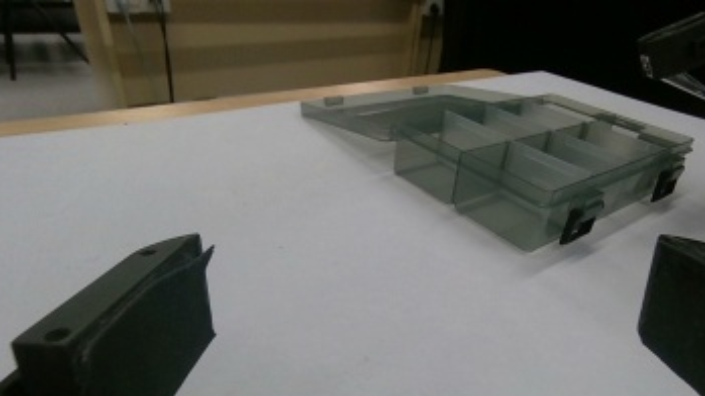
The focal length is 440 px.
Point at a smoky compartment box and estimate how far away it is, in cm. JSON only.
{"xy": [540, 162], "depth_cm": 28.2}
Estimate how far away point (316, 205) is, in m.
0.286
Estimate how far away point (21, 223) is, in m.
0.237
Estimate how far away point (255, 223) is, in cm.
26.1
